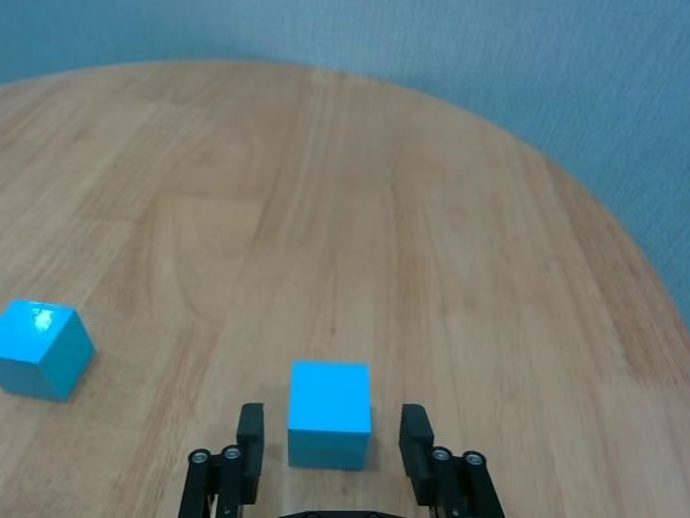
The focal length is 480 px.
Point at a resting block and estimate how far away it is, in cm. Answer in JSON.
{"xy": [38, 349], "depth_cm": 19.5}
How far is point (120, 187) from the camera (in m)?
0.33
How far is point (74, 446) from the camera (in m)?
0.20
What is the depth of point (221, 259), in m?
0.28
